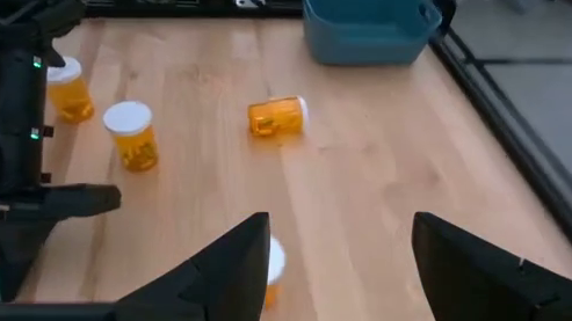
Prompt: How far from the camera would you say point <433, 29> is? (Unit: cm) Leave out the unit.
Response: 55.4

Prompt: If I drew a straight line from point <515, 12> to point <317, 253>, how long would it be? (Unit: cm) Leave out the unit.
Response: 306.7

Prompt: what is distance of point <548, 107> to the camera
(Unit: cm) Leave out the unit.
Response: 195.7

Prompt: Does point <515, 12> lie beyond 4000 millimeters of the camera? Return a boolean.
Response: false

